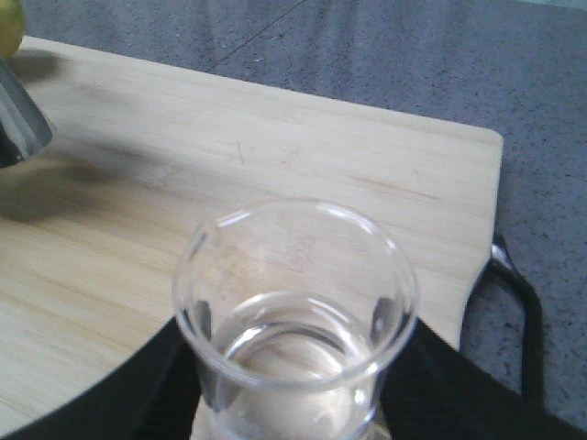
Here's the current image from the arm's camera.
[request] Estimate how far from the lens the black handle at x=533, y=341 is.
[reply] 159 mm
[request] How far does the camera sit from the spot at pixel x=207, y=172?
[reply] 215 mm
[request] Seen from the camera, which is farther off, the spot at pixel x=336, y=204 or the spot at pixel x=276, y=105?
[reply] the spot at pixel x=276, y=105
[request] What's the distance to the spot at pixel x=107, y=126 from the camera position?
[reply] 245 mm
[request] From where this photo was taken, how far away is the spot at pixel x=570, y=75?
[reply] 350 mm
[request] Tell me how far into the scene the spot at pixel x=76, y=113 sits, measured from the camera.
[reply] 255 mm
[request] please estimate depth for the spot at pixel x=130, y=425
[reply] 64 mm
